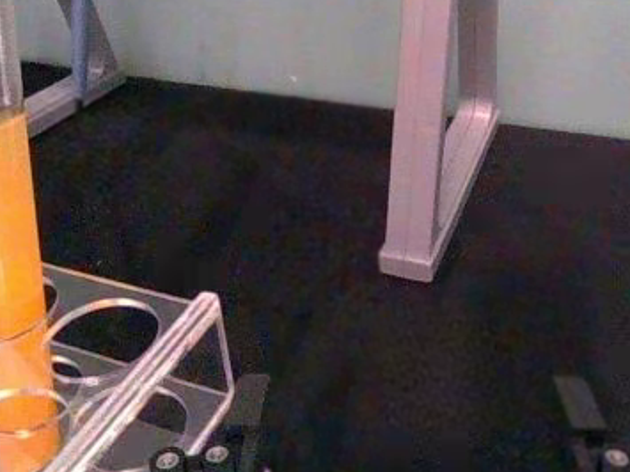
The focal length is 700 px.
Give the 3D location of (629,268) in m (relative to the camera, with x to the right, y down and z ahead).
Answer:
(0.145, 0.015, 0.312)

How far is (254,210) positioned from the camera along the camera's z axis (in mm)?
374

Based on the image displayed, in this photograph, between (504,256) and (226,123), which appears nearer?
(504,256)

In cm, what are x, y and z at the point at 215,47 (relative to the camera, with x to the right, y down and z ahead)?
(-7.1, -13.7, 50.2)

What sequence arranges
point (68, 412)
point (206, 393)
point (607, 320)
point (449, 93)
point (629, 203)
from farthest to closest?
1. point (449, 93)
2. point (629, 203)
3. point (607, 320)
4. point (206, 393)
5. point (68, 412)

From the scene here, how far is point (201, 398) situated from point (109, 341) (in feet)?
0.290

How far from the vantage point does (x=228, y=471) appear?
0.138m

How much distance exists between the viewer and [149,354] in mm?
183

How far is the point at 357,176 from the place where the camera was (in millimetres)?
395

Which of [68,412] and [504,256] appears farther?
[504,256]

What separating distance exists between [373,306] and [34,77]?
0.378 m

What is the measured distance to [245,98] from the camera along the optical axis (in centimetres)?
49.4

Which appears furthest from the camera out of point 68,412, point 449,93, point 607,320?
point 449,93

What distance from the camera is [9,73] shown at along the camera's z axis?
0.651 ft

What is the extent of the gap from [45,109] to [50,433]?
339 millimetres

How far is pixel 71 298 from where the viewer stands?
21.1 centimetres

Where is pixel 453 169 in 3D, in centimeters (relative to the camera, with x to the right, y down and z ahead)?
(7.4, -3.6, 36.8)

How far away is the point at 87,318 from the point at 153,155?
149mm

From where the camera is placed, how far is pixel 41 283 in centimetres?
21.8

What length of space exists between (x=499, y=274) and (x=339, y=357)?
87 millimetres

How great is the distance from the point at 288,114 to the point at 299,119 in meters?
0.010

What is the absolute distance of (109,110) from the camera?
0.489m

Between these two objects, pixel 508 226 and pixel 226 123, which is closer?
pixel 508 226
